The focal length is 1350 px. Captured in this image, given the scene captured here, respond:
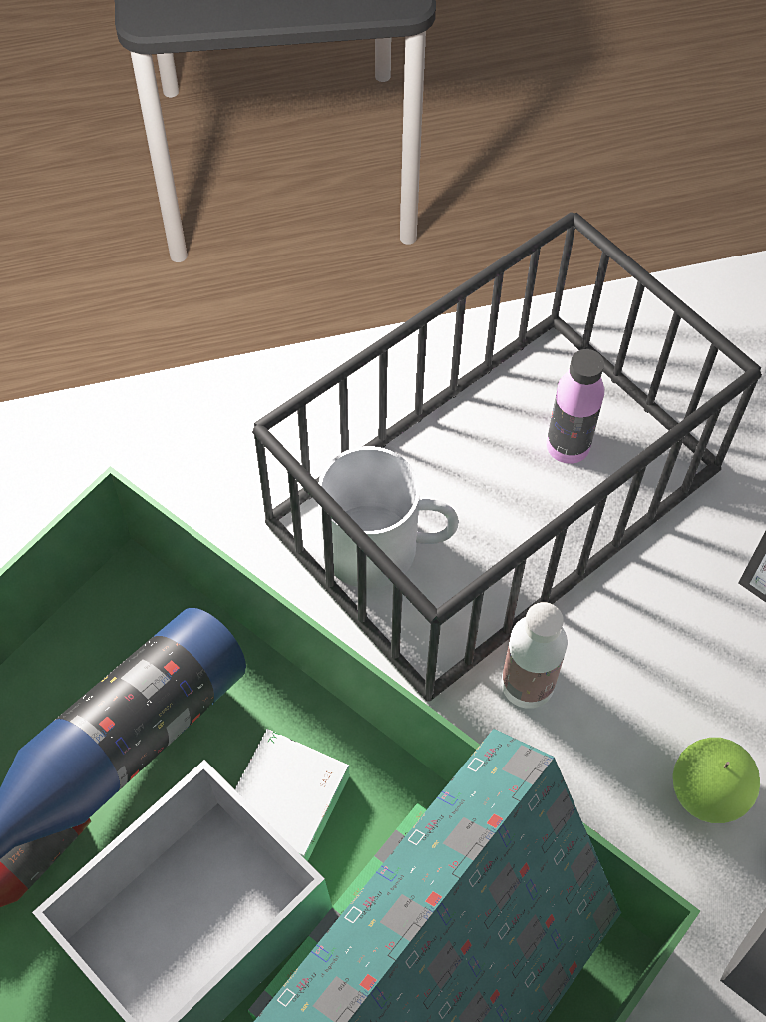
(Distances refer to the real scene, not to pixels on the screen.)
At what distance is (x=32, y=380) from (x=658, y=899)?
4.621 feet

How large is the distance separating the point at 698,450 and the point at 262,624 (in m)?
0.421

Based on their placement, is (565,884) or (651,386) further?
(651,386)

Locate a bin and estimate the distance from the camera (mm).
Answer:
[188, 906], 1061 mm

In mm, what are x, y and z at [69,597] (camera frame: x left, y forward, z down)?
(286, 1232, 79)

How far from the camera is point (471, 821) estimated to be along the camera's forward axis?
2.897 feet

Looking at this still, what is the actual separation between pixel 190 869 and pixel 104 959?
93 millimetres

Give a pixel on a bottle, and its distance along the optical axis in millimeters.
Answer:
(576, 408), 1231 millimeters

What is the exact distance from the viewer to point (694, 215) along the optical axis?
227.5 cm

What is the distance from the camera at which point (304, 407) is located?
115.7 cm

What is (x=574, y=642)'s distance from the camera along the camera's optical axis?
121.9cm

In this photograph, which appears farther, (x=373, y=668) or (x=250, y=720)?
(x=250, y=720)

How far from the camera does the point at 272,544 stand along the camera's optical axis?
126.6 centimetres

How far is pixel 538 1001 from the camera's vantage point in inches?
37.90

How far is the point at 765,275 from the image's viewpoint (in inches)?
56.33

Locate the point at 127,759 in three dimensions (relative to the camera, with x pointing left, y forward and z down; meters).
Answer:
(0.200, 1.055, 0.193)

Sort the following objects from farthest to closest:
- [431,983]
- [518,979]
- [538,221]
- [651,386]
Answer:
1. [538,221]
2. [651,386]
3. [518,979]
4. [431,983]

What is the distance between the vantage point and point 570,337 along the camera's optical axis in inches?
54.11

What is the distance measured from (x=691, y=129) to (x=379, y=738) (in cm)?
158.1
